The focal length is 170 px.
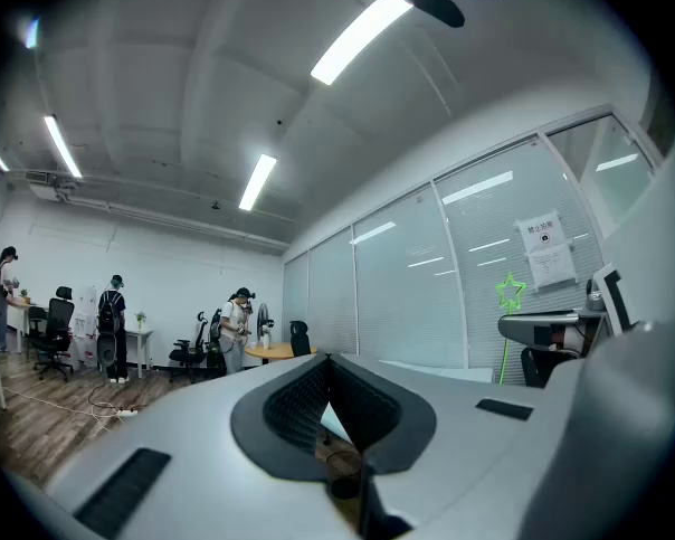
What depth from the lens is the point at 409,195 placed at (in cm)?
167.7

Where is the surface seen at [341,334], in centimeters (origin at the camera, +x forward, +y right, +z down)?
(211.8, 5.3, 84.7)

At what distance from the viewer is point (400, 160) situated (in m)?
1.81

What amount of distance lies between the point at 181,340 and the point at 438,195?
14.855 ft

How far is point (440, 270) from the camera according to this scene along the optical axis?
133.5 cm

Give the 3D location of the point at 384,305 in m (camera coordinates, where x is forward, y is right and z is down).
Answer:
(1.712, 0.497, 0.374)

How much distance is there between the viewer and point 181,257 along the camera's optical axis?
2.72m

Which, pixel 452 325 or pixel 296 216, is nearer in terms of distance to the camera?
pixel 452 325

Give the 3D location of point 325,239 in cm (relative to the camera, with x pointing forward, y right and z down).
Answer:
(276.3, -19.4, -50.1)

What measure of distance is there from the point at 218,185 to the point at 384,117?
3.47 metres

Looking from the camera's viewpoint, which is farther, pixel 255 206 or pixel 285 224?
pixel 285 224

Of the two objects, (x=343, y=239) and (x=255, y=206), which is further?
(x=255, y=206)

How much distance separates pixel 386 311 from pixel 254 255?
10.994 feet

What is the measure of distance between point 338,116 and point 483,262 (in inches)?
98.69

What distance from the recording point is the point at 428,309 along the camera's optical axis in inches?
53.55

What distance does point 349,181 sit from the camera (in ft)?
8.28

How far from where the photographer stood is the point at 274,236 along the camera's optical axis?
4067 mm

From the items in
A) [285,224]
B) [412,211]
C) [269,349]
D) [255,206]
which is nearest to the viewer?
[412,211]

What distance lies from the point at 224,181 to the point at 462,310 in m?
4.42

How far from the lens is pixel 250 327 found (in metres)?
3.29

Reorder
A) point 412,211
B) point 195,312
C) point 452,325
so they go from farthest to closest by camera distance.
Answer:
point 195,312 > point 412,211 > point 452,325

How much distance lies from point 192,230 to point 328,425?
4201 mm

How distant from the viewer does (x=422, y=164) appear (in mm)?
1565
